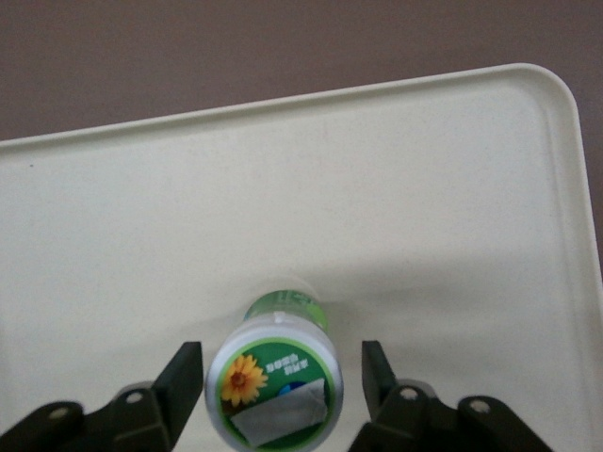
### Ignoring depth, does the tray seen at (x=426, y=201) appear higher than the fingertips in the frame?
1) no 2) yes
2

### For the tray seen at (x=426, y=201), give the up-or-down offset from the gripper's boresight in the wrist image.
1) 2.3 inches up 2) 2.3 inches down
1

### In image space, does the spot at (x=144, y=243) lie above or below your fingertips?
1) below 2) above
2

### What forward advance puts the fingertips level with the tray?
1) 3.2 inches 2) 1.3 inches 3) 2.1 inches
1

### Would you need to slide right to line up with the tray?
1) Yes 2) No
1

